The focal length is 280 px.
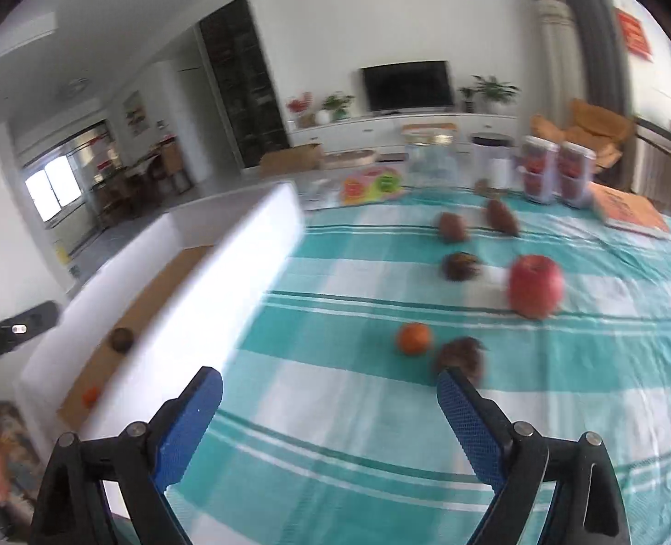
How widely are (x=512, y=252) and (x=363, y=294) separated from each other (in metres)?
0.192

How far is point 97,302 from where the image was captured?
1.159ft

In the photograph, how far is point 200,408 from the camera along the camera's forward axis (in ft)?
0.280

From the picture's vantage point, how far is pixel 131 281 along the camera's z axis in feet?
1.402

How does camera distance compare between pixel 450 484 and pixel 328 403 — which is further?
pixel 328 403

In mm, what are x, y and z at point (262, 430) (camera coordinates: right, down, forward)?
(-55, 120, 187)

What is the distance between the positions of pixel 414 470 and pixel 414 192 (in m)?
0.438

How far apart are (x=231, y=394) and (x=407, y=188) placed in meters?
0.441

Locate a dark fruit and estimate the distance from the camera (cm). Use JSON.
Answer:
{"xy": [459, 354], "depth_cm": 18.2}

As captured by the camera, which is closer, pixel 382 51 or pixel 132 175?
pixel 382 51

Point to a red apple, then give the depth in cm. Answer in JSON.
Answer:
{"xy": [535, 285], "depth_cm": 20.6}

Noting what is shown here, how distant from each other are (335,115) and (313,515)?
10.143ft

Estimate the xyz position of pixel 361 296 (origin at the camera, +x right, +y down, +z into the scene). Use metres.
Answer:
(0.026, 0.024, 0.289)

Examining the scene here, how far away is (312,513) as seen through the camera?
12.9cm

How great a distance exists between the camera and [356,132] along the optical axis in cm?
258.4

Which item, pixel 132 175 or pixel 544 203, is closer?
pixel 544 203

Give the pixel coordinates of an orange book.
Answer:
(632,212)

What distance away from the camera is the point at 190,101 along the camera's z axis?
3.308 metres

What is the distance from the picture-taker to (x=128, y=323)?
33.4 cm

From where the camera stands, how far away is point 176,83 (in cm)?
299.9

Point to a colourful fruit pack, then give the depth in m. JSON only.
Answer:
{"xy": [369, 187], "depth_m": 0.491}
